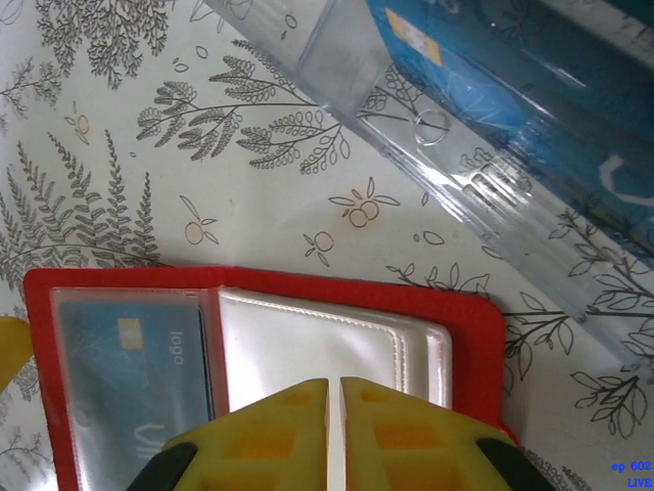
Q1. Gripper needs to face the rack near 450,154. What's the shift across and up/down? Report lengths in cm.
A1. right 3 cm / up 5 cm

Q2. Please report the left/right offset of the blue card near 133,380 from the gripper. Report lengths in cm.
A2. left 7 cm

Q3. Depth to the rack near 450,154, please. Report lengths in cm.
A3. 9 cm

